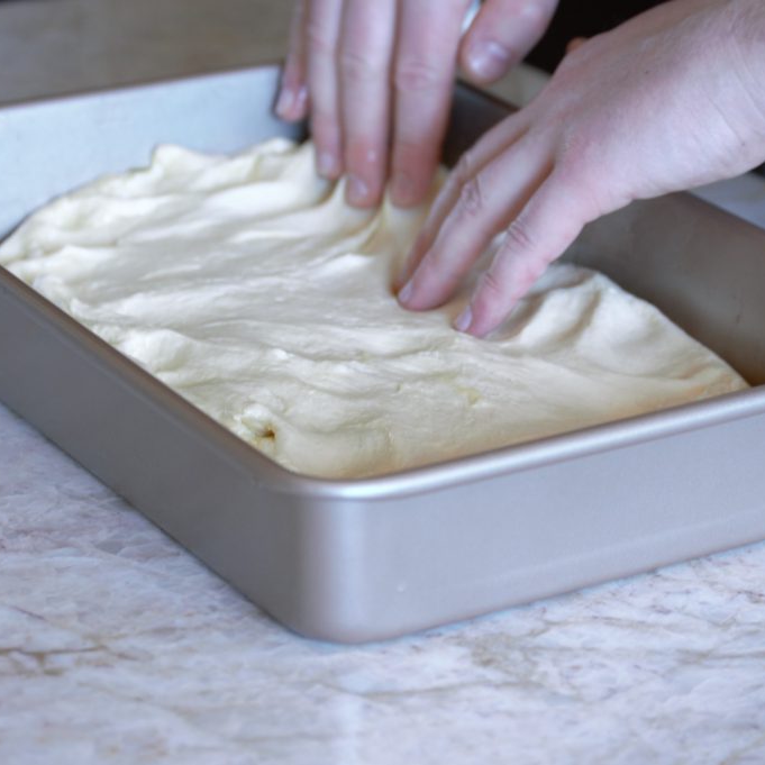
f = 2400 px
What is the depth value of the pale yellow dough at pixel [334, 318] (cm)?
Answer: 88.0
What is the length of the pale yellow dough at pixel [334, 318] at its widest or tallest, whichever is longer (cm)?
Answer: 27.0
